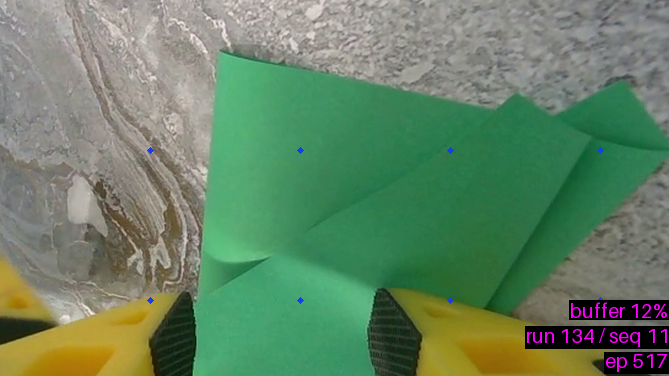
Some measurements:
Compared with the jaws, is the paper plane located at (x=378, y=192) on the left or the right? Right.
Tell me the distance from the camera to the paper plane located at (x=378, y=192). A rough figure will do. 87 mm.
